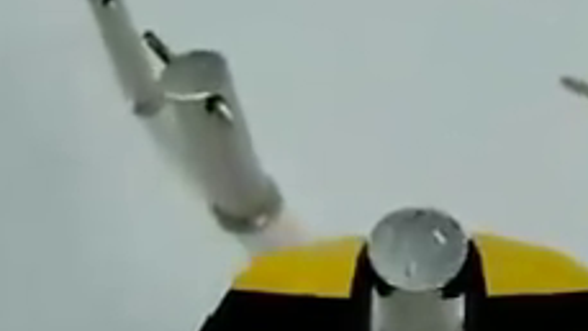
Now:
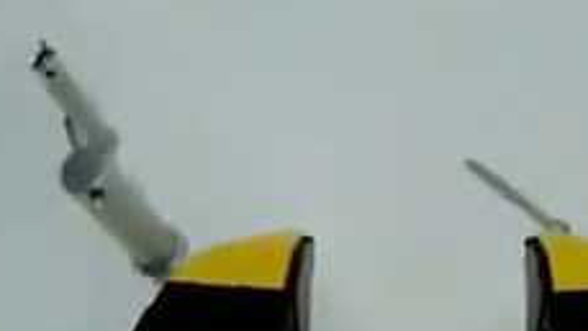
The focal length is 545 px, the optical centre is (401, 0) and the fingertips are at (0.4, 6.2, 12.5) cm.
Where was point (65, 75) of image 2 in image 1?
[122, 4]
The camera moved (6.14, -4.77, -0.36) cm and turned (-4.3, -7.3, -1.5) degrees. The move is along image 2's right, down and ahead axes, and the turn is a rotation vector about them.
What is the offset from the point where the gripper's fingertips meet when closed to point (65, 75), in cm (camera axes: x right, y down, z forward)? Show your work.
Same point in image 1: (122, 4)
Lens distortion: too large to triangulate
Depth ≈ 20.3 cm
Right of the camera ≈ -14.6 cm
Down from the camera ≈ 3.3 cm
Offset = (right, down, depth) - fingertips = (-14.6, 3.3, 20.3) - (0.4, 6.2, 12.5) = (-15.0, -2.9, 7.8) cm
Is that point where the fingertips would close? no
